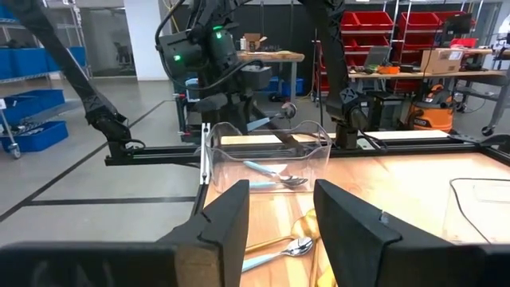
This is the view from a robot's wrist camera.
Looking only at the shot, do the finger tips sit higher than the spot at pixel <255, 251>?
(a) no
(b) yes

b

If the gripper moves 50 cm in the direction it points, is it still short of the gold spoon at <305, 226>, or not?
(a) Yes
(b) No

b

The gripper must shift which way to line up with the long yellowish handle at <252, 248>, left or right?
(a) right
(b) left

b

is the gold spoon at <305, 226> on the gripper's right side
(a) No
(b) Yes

b

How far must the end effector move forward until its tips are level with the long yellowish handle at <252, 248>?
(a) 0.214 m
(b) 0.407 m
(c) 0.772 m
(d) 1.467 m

a

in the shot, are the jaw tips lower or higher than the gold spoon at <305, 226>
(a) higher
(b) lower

a

